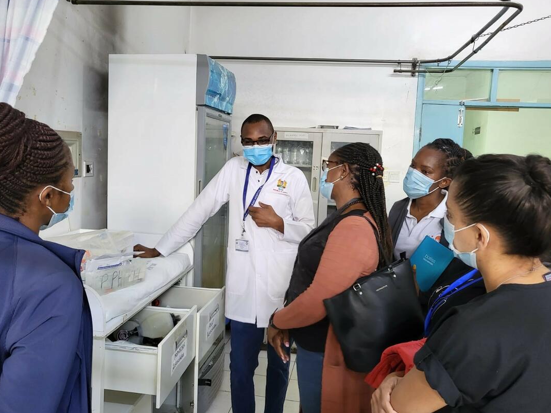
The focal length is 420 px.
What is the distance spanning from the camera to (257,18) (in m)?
4.23

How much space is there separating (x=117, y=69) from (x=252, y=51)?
2.12 m

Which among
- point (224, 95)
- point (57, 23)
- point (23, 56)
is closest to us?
point (23, 56)

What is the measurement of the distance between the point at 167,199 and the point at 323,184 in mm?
1131

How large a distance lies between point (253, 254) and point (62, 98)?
4.28 feet

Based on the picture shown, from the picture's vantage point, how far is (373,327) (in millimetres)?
1286

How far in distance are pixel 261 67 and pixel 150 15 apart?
131cm

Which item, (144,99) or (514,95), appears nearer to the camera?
(144,99)

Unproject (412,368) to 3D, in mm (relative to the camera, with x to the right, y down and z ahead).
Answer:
(287, 341, 888)

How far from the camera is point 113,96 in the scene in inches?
95.8

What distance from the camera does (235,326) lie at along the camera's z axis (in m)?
2.12

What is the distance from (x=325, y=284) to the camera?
1.36 m

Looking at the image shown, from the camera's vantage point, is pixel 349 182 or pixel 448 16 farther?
pixel 448 16

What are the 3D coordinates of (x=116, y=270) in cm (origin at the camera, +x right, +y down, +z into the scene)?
(-66, 27, 172)

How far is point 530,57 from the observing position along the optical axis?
13.4ft

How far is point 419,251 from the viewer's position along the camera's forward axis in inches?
63.9

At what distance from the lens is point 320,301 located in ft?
4.52

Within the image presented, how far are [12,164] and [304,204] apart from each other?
5.17ft

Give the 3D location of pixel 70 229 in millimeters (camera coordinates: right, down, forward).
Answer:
(-1145, 126, 2306)

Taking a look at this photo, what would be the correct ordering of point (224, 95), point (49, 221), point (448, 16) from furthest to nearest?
point (448, 16), point (224, 95), point (49, 221)

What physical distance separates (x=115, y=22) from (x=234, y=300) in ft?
6.50

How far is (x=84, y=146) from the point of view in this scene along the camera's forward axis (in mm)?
2433

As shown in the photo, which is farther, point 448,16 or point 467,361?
point 448,16
